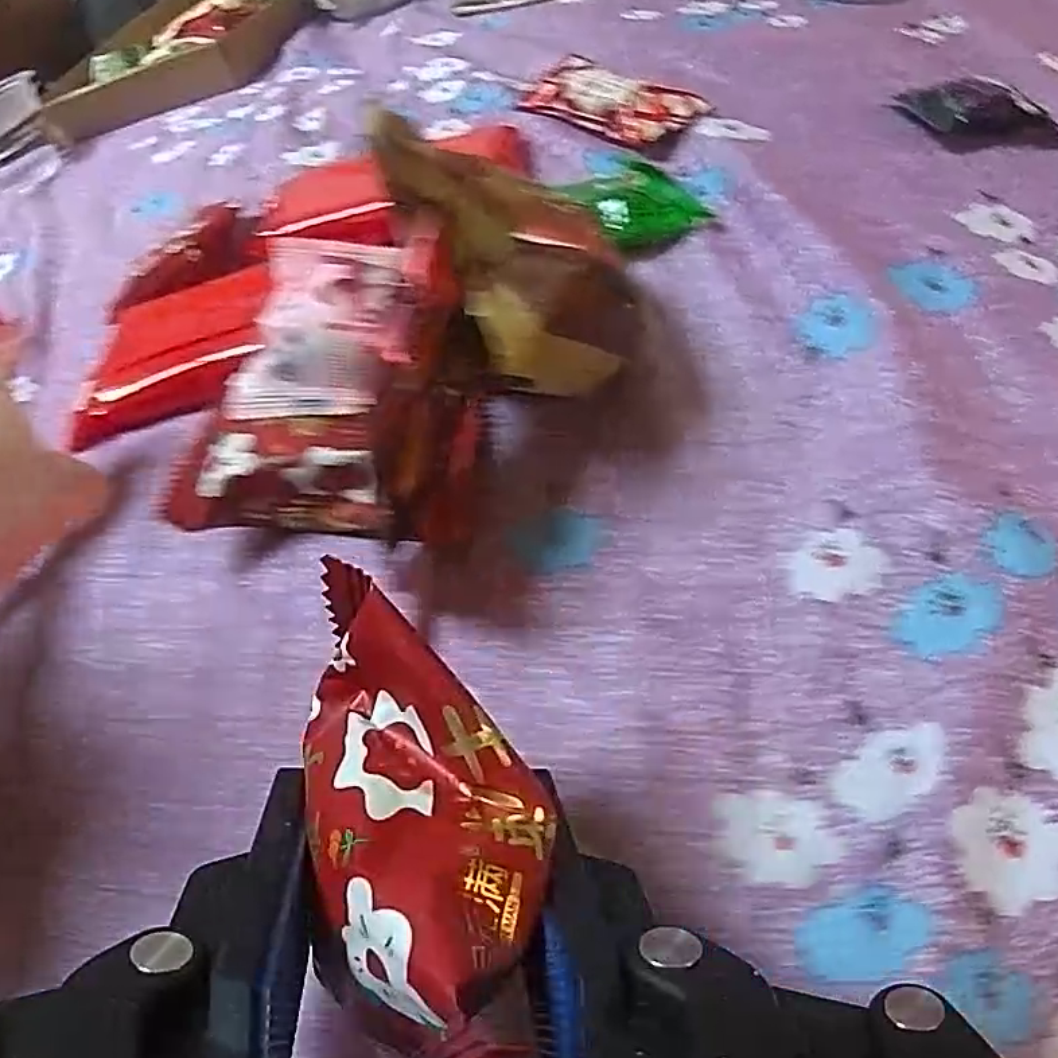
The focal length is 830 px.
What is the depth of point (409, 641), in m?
0.109
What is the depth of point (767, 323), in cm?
19.2
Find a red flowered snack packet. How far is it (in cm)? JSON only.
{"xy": [432, 840], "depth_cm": 8.9}
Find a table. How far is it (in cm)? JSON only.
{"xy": [990, 407], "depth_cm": 15.4}
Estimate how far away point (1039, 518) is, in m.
0.134
